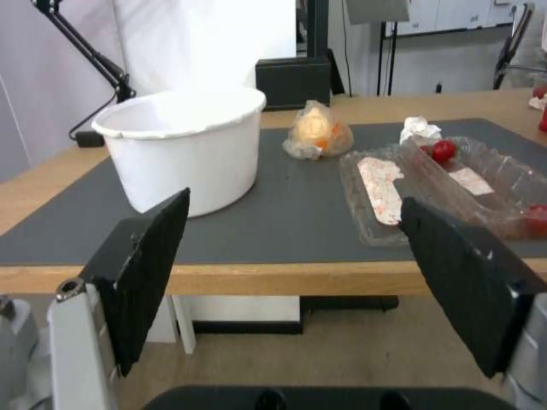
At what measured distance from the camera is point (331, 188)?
390mm

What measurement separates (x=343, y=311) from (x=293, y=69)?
0.889 m

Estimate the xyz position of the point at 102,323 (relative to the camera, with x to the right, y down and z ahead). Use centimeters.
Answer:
(-4.6, 2.4, 7.4)

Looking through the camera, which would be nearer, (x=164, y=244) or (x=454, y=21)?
(x=164, y=244)

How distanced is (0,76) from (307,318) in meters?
1.308

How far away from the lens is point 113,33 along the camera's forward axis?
2.723 ft

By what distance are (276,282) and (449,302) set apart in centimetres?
19.2

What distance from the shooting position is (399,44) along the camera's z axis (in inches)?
108.43

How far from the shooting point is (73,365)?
59 millimetres

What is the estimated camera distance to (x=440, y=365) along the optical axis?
3.478 ft

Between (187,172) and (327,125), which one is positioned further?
(327,125)

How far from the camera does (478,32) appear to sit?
8.757 feet

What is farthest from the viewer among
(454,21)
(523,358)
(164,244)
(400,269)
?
(454,21)

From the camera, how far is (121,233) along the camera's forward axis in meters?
0.092

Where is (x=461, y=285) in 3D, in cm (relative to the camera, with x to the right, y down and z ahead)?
(6.2, 1.9, 9.0)

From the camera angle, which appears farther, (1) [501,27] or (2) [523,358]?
(1) [501,27]

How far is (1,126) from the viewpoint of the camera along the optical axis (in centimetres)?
85.7

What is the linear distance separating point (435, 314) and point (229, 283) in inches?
49.95

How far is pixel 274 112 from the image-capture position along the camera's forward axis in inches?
29.45

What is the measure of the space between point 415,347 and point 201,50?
45.87 inches

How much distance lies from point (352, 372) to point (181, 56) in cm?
104.4

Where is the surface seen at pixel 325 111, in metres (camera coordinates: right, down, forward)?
(0.089, -0.123, 0.475)

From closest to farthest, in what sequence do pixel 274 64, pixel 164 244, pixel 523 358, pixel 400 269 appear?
pixel 523 358
pixel 164 244
pixel 400 269
pixel 274 64
